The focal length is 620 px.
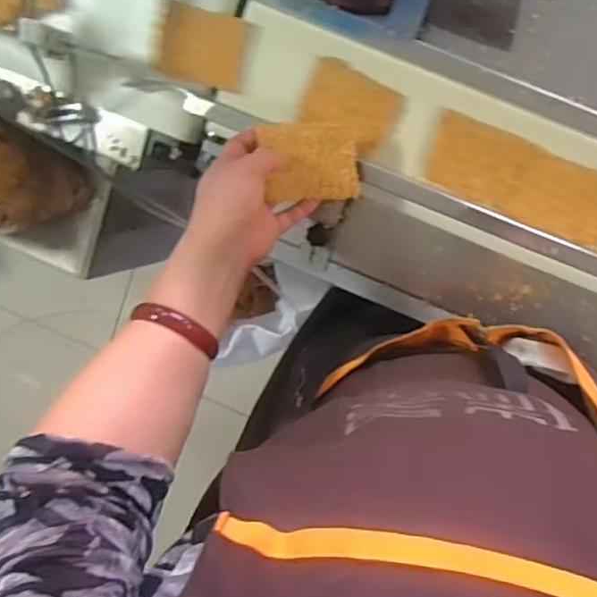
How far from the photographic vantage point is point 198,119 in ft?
2.141

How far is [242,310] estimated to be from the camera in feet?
4.307

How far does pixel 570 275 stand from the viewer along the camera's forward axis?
0.557 metres

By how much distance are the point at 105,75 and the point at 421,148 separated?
0.327 metres

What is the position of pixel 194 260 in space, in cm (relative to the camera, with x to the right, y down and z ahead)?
(-7.3, -2.9, 47.9)

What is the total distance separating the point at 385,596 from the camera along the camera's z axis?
0.202 meters

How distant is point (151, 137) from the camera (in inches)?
26.67

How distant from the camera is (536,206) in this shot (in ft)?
1.829

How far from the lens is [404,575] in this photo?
0.676 feet

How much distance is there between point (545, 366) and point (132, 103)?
48.2cm

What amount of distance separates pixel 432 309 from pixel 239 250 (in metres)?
0.222

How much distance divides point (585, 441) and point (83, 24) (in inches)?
23.95

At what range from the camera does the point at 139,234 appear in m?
0.889

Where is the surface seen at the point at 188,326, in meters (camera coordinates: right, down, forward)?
(-0.076, 0.020, 0.470)

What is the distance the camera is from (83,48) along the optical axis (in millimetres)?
651

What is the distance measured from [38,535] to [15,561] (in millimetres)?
34

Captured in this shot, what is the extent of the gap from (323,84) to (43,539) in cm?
44.5

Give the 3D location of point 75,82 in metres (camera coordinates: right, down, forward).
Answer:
(-0.223, -0.223, 0.680)
